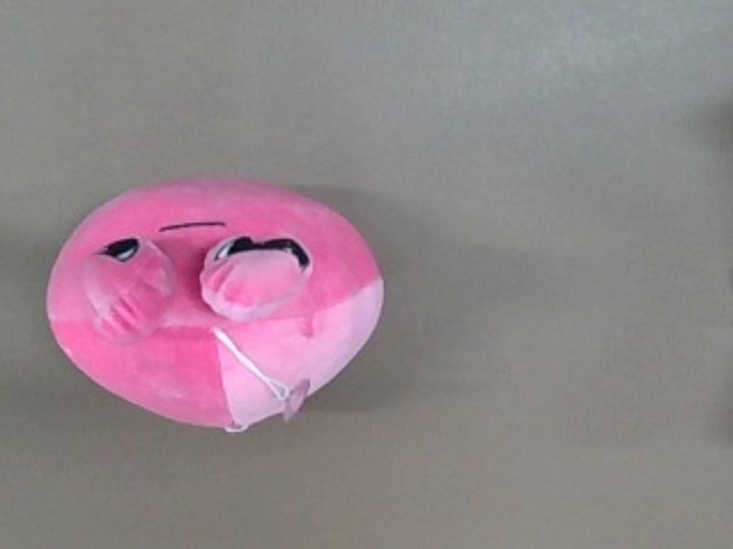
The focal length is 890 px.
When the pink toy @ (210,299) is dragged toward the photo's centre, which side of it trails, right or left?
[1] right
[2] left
2

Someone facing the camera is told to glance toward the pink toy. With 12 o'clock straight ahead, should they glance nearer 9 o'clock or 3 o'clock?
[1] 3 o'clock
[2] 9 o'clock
1

